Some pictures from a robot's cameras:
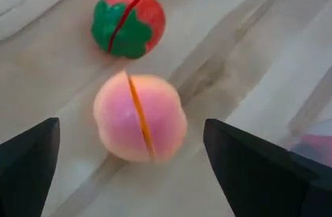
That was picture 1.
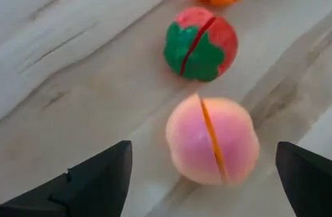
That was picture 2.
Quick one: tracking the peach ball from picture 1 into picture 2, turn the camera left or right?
Right.
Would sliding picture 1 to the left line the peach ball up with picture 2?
No.
